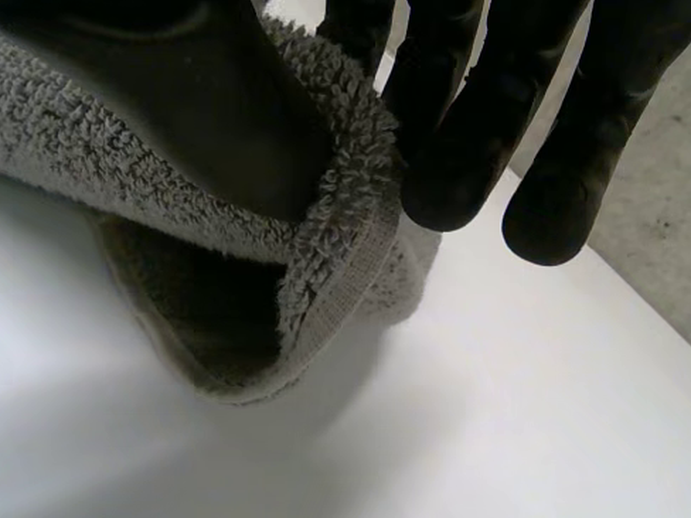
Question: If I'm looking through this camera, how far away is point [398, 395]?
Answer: About 260 millimetres

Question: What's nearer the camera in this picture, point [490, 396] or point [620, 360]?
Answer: Point [490, 396]

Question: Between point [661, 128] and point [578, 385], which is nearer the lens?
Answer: Point [578, 385]

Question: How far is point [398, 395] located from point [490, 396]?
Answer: About 68 millimetres

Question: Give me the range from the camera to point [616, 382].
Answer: About 412 millimetres

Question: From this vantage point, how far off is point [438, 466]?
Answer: About 238 millimetres

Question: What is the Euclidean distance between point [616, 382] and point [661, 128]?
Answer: About 348 millimetres

